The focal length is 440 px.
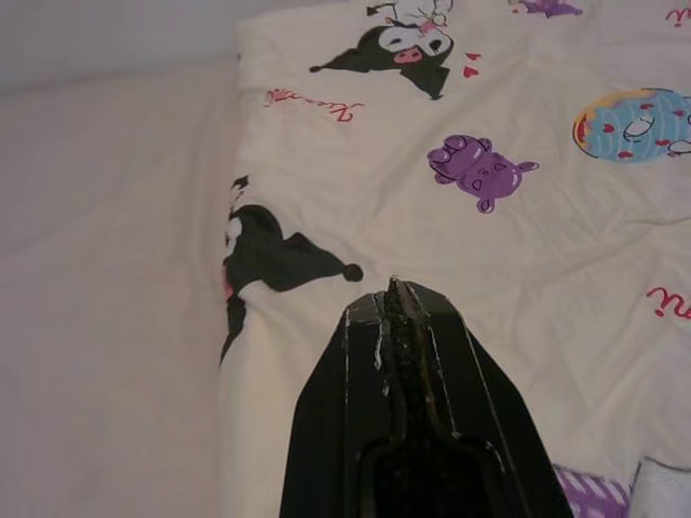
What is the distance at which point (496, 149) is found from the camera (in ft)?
1.583

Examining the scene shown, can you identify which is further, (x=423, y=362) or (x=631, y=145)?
(x=631, y=145)

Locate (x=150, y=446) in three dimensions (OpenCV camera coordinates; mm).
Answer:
(-175, 162, 380)

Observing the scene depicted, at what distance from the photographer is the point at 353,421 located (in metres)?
0.062

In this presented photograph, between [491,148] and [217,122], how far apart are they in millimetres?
428

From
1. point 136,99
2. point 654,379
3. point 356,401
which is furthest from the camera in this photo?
point 136,99

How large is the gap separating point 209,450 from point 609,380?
323mm

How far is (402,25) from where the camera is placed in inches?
26.08

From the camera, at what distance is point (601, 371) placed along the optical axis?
31.9 centimetres

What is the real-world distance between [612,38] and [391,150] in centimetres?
36.0

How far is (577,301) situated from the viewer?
35.8 cm

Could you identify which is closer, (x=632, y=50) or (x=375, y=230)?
(x=375, y=230)

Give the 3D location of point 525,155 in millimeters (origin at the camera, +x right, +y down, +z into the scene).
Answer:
(192, -116, 472)

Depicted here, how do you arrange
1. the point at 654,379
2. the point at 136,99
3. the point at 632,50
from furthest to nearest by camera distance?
the point at 136,99 > the point at 632,50 > the point at 654,379

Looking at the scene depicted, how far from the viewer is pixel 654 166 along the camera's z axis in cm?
43.9

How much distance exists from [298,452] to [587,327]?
1.123ft

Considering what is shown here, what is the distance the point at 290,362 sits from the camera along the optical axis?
14.35 inches

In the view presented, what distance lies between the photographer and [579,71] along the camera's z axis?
55.1cm

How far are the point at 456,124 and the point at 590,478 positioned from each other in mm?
384

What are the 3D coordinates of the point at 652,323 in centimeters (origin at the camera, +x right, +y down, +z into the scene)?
(23.8, 4.8, 33.8)

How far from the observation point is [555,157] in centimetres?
46.6

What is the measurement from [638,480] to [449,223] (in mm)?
247

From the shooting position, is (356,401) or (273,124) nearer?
(356,401)
